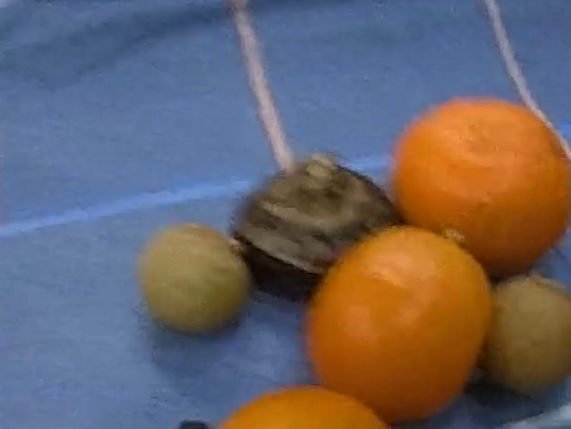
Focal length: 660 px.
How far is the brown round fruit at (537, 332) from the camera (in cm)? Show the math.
Actual span ≈ 2.5 cm
Edge pixels: (526, 395), (548, 279)
Apparent span = sqrt((548 - 526)^2 + (395 - 279)^2) = 118 px
Depth = focal length * actual span / apparent span = 660 * 2.5 / 118 = 14.0 cm
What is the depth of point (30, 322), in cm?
15.2
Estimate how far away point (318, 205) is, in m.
0.152
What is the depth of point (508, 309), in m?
0.132
